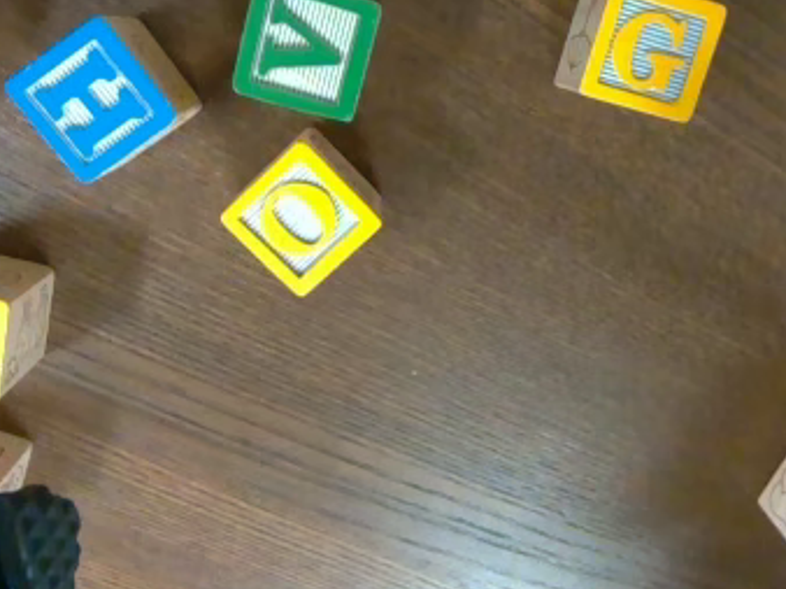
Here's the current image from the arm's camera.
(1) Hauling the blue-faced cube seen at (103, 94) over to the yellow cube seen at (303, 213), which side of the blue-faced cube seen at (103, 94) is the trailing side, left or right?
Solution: left
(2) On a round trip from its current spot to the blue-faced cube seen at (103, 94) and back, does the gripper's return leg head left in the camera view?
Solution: no
